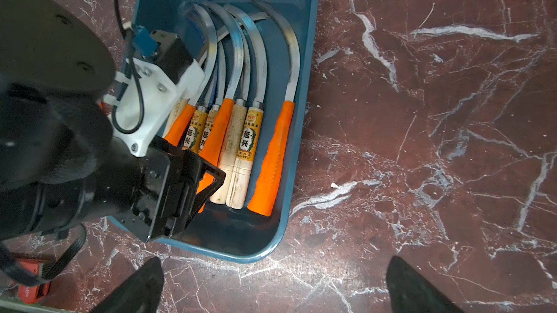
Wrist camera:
distance from fingertips to the dark teal storage box seen at (x=307, y=48)? Report lengths in millimetres. Estimated at 211 millimeters.
